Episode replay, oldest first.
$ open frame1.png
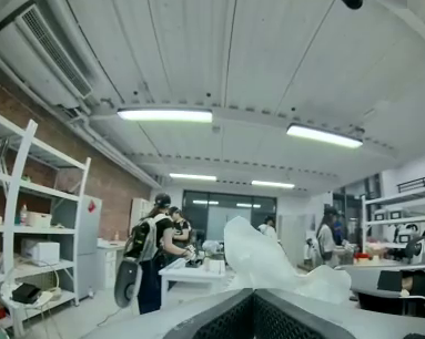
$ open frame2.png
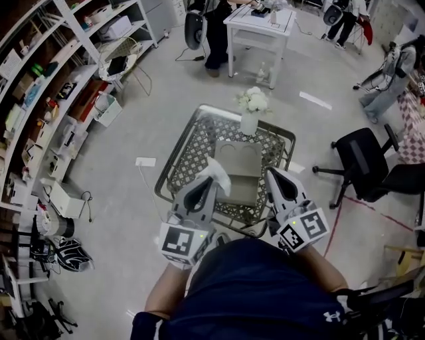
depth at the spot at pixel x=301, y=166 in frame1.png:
3.91 m
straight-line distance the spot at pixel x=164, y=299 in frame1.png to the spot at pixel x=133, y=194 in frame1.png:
3.93 m
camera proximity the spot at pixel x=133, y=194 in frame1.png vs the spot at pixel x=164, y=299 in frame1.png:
the spot at pixel x=164, y=299 in frame1.png
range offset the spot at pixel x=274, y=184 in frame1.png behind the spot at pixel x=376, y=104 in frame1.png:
2.83 m
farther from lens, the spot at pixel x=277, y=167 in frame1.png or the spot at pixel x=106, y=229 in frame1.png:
the spot at pixel x=277, y=167 in frame1.png
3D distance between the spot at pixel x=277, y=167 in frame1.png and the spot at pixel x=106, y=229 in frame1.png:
4.39 m
